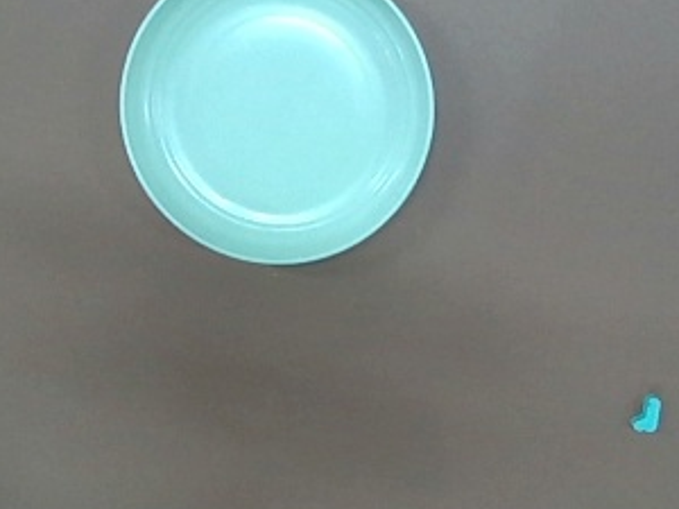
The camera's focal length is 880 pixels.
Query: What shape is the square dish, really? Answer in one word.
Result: Round
Query: What's the distance from my viewpoint to the green plate seen at (277, 107)?
Result: 56.5 cm
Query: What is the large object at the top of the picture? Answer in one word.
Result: Plate
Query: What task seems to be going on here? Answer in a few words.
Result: Possibly putting the small item on the plate
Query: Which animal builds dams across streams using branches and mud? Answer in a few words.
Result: The beaver
